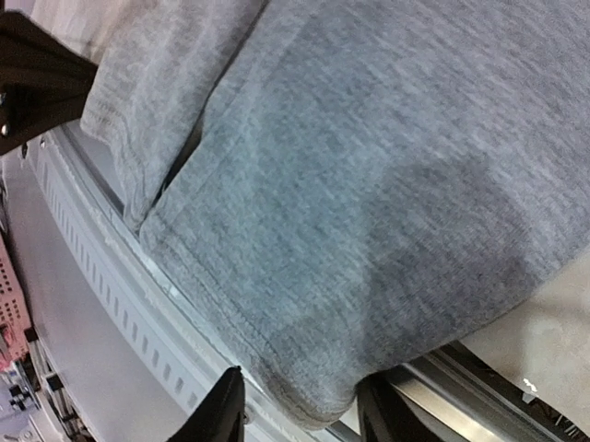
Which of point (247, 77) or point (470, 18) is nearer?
point (470, 18)

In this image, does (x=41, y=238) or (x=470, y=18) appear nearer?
(x=470, y=18)

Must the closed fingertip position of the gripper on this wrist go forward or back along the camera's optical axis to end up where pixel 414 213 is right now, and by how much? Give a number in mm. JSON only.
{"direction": "back", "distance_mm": 18}

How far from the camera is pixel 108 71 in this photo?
129mm

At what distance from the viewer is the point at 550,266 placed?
0.198 feet

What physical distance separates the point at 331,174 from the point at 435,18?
0.053 meters

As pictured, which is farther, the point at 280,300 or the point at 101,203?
the point at 101,203

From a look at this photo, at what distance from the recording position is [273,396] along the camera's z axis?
0.310ft

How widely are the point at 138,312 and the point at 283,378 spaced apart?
10.8 cm

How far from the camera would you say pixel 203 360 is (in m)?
0.134

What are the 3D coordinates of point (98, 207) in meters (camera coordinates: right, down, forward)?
(-0.122, -0.008, 0.167)

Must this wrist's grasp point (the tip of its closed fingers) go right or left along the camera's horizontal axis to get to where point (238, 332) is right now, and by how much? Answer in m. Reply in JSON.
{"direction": "left", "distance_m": 0.021}

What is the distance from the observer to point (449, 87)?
0.224ft

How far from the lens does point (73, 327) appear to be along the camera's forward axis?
9.66 inches

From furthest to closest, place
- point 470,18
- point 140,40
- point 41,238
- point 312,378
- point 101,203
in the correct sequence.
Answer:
point 41,238, point 101,203, point 140,40, point 312,378, point 470,18

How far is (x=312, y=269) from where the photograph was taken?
9.0cm

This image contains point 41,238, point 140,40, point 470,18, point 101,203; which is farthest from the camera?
point 41,238

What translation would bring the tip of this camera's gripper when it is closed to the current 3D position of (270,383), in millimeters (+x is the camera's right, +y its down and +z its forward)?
(-10, 2, 1)

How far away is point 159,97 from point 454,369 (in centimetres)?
15.0

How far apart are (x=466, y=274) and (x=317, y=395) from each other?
0.186 feet

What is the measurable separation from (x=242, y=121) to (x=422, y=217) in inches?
2.48

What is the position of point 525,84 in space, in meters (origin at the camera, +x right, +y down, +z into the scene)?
(0.056, -0.033, 0.058)

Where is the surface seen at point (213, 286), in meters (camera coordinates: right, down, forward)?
(-0.030, 0.024, 0.110)

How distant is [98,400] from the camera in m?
0.260

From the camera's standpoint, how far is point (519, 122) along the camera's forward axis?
6.1 centimetres

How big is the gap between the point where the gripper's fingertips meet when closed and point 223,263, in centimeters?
4.8
